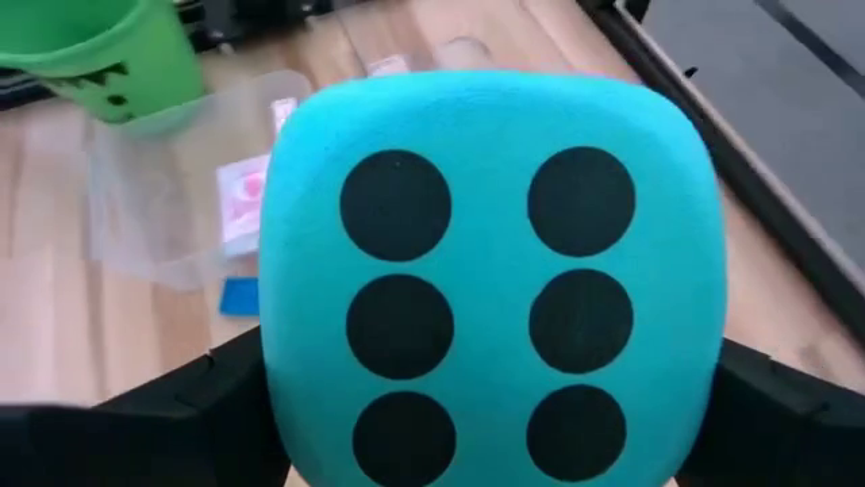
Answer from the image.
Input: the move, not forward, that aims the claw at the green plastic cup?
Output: left: 287 mm; up: 82 mm
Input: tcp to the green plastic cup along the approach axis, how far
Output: 304 mm
